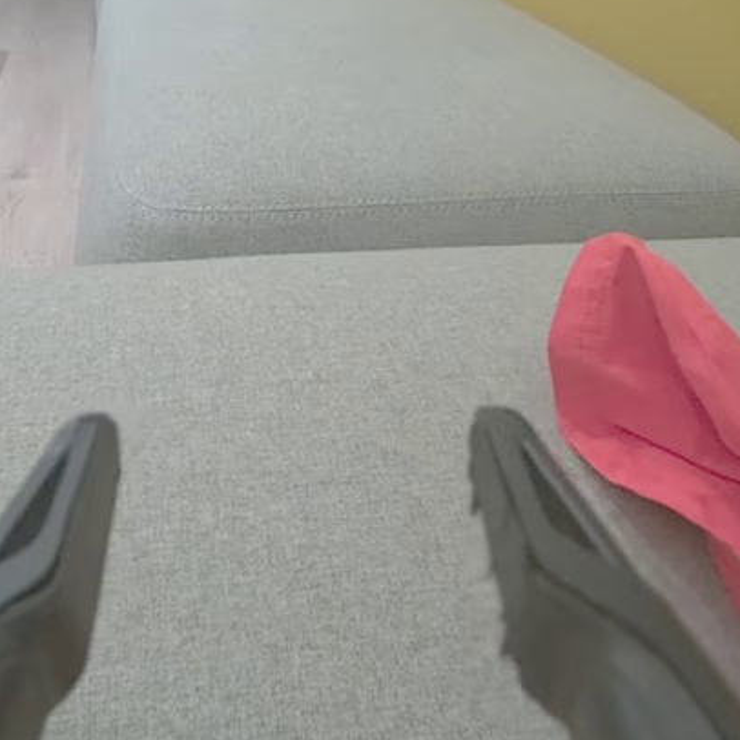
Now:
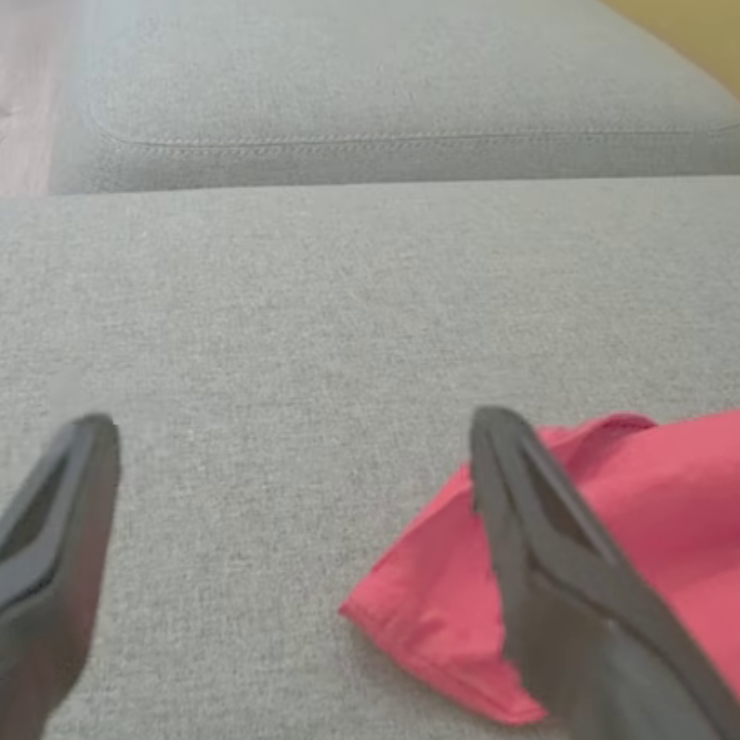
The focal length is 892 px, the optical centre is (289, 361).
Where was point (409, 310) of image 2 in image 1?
[459, 383]
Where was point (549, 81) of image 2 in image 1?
[572, 143]
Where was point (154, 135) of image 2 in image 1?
[183, 202]
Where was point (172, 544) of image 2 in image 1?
[239, 633]
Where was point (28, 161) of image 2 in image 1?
[46, 222]
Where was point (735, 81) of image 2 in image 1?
out of view
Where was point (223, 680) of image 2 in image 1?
out of view
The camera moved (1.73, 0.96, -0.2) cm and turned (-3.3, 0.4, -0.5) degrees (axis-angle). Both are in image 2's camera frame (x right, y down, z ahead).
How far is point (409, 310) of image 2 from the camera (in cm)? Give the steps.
In image 1: (459, 383)
Lens distortion: small
Without the rotation = (459, 383) rotated by (3.3, -0.4, 0.5) degrees = (453, 333)
Shift in x = 453 - 409 = 44 px
Pixels from centre = 453 - 289 = 164 px
Depth = (focal length · move right - pixels from centre · move ahead) / shift = (892 · 1.73 - 164 · (-0.2)) / 44 = (1543.16 - (-32.8)) / 44 = 1575.96 / 44 = 35.8 cm
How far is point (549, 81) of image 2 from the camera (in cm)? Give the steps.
In image 1: (572, 143)
Lens distortion: small
Without the rotation = (572, 143) rotated by (3.3, -0.4, 0.5) degrees = (572, 91)
Shift in x = 572 - 549 = 23 px
Pixels from centre = 572 - 289 = 283 px
Depth = (focal length · move right - pixels from centre · move ahead) / shift = (892 · 1.73 - 283 · (-0.2)) / 23 = (1543.16 - (-56.6)) / 23 = 1599.76 / 23 = 69.6 cm
